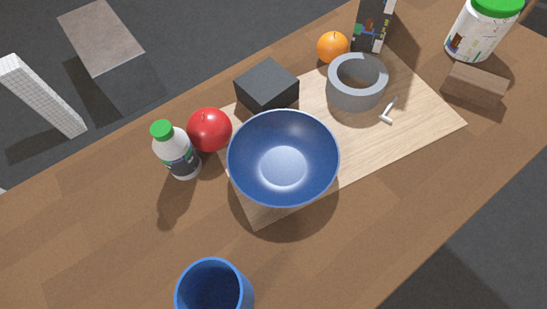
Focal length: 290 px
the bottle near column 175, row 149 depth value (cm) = 42.3
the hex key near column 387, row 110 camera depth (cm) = 53.4
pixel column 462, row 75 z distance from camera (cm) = 52.3
